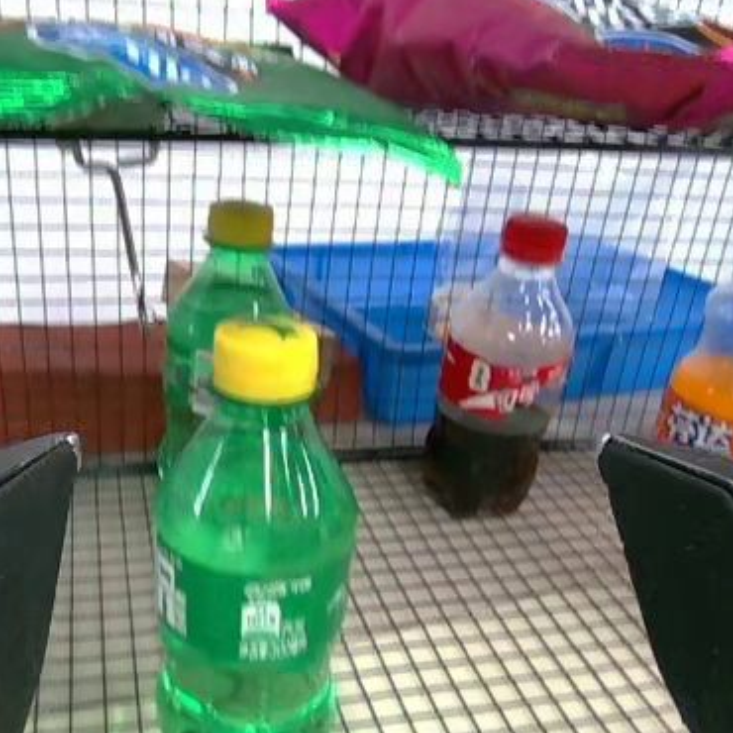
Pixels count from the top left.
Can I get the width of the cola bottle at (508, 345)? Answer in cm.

5.9cm.

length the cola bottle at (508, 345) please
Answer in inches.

6.1in.

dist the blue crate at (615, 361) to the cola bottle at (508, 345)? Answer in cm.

20.6cm.

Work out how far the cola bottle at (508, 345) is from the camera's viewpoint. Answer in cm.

37.8cm.

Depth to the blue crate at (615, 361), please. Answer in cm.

54.3cm.

